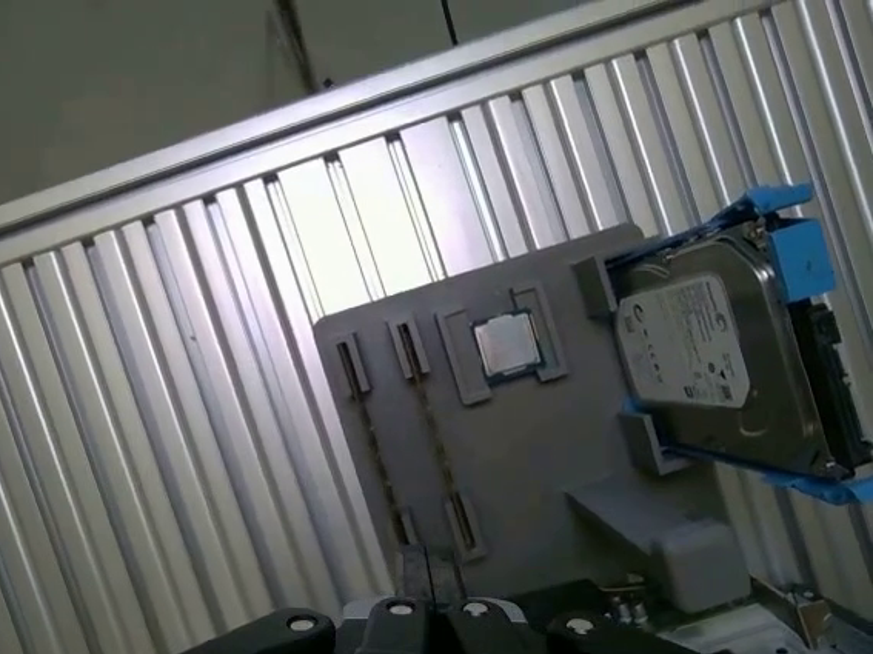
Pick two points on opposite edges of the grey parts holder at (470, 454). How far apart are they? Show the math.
Physical size ≈ 16.4 cm
Opposite edges: (360, 480), (622, 400)
Size in the image = sqrt((622 - 360)^2 + (480 - 400)^2) = 274 px
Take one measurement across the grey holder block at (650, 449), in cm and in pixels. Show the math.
Physical size ≈ 4.5 cm
Opposite edges: (619, 414), (671, 473)
Size in the image = sqrt((671 - 619)^2 + (473 - 414)^2) = 79 px
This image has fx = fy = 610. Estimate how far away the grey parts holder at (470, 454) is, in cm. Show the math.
Depth = focal length * physical size / size in the image = 610 * 16.4 / 274 = 36.5 cm
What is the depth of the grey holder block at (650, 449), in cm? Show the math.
Depth = focal length * physical size / size in the image = 610 * 4.5 / 79 = 34.7 cm
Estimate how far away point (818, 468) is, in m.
0.224
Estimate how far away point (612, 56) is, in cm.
36.6
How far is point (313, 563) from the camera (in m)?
0.373
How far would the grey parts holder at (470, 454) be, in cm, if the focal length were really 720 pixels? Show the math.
Depth = focal length * physical size / size in the image = 720 * 16.4 / 274 = 43.1 cm
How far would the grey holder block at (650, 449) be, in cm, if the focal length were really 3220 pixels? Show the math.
Depth = focal length * physical size / size in the image = 3220 * 4.5 / 79 = 183.4 cm
